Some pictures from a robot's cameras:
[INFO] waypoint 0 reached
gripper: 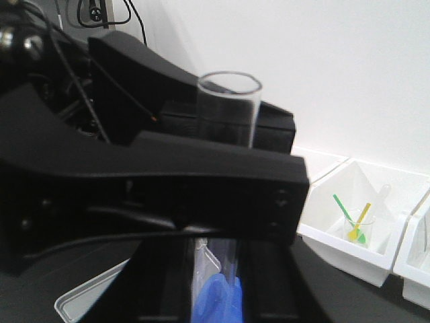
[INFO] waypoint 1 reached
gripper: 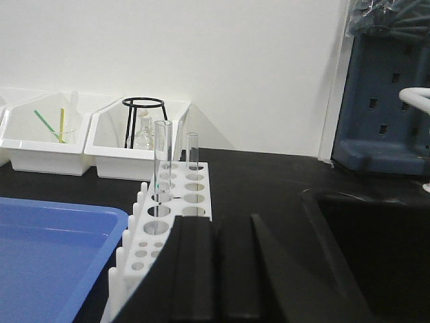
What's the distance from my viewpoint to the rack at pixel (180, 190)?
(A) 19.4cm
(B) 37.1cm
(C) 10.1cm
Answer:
(B) 37.1cm
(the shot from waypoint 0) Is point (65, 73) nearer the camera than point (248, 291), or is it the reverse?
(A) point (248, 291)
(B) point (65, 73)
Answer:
(A) point (248, 291)
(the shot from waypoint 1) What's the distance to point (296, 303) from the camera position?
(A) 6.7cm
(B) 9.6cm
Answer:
(A) 6.7cm
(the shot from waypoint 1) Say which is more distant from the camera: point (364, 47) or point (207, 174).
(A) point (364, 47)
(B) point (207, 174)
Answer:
(A) point (364, 47)
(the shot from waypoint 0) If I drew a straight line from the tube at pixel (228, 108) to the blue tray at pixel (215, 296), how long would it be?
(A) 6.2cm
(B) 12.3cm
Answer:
(A) 6.2cm
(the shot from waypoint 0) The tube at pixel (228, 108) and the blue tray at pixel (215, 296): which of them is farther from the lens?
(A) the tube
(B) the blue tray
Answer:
(B) the blue tray
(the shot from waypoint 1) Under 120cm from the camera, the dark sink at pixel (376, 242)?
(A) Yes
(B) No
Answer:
(A) Yes
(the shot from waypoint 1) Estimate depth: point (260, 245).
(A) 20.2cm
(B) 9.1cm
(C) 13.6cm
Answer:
(B) 9.1cm
